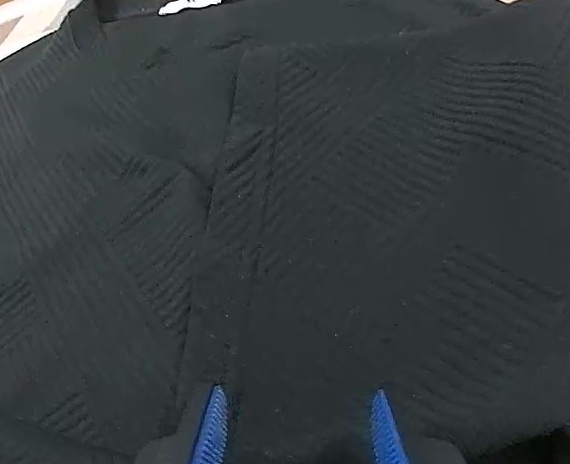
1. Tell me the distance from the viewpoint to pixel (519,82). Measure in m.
Close to 0.186 m.
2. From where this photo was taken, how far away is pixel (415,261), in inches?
Looks like 6.1 in.
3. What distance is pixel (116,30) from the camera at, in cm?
About 37.3 cm from the camera.
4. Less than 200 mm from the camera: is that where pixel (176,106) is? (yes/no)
No.
